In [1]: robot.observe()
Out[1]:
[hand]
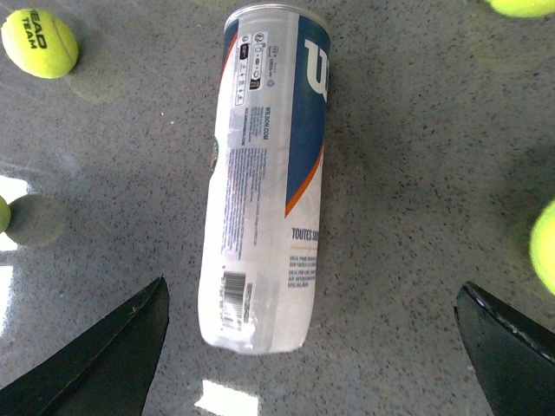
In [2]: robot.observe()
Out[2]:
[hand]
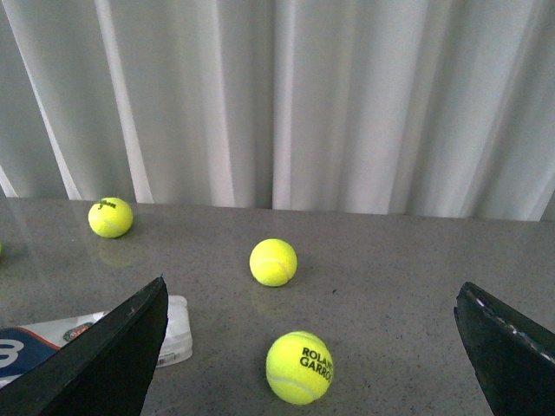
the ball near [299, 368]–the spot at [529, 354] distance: 277mm
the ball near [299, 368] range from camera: 323mm
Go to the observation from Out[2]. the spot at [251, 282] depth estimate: 507mm
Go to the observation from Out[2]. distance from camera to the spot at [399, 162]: 653mm
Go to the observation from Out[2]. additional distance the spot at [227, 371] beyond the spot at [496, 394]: 298mm
